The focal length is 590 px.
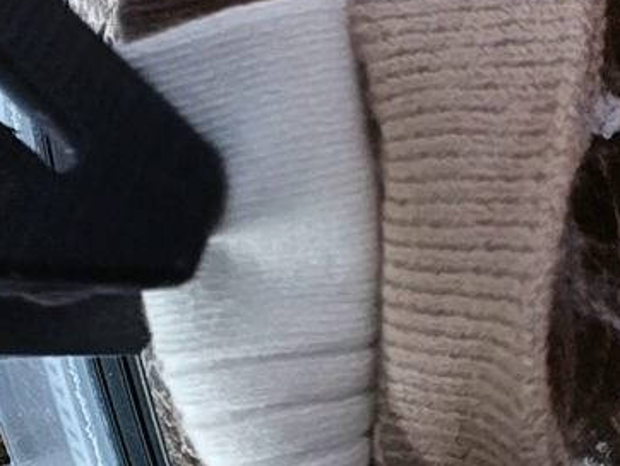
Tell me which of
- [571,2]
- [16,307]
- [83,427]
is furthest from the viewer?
[83,427]

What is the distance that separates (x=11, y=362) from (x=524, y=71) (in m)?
0.38

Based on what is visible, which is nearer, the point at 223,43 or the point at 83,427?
the point at 223,43

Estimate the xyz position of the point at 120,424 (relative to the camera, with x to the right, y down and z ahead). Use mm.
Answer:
(-68, 68, 195)

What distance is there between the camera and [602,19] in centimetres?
4.8

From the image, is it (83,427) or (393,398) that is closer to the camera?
(393,398)

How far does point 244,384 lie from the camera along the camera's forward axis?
0.06 meters

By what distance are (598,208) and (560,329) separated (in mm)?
15

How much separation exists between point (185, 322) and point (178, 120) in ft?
0.07

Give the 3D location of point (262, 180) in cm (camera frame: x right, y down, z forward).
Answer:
(-0.5, -0.5, 6.0)

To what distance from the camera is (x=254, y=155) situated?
2.34 inches

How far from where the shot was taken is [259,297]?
2.40 inches

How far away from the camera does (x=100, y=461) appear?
21.4 cm

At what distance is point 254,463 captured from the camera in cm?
5.9

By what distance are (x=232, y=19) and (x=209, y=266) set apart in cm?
2.6

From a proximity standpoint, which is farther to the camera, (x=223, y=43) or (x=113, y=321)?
(x=113, y=321)

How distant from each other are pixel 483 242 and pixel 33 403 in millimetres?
332

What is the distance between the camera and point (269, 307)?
0.06 metres

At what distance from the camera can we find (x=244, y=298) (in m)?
0.06

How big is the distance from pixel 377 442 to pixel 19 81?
0.06 metres

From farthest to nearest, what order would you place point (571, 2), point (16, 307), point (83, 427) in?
point (83, 427) > point (16, 307) > point (571, 2)

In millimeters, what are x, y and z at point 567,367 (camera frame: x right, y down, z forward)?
(30, 15, 62)

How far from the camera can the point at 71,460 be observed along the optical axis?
0.27 metres
